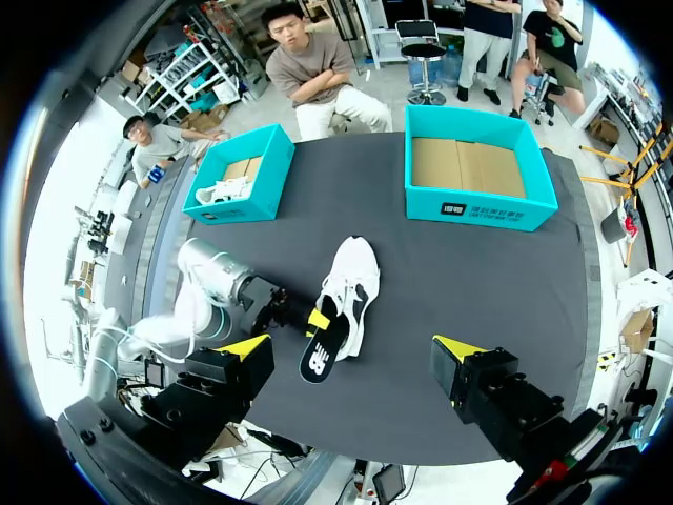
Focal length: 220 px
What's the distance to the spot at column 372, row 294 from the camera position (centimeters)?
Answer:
Around 49.9 cm.
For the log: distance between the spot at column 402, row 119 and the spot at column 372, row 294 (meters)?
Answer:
Roughly 1.787 m in a straight line.
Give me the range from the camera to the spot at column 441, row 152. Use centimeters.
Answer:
Maybe 57.4 cm.
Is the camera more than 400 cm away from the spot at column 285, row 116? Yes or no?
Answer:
no
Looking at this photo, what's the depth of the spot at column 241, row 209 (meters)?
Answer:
Roughly 0.596 m.
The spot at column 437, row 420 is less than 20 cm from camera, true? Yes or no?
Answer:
no
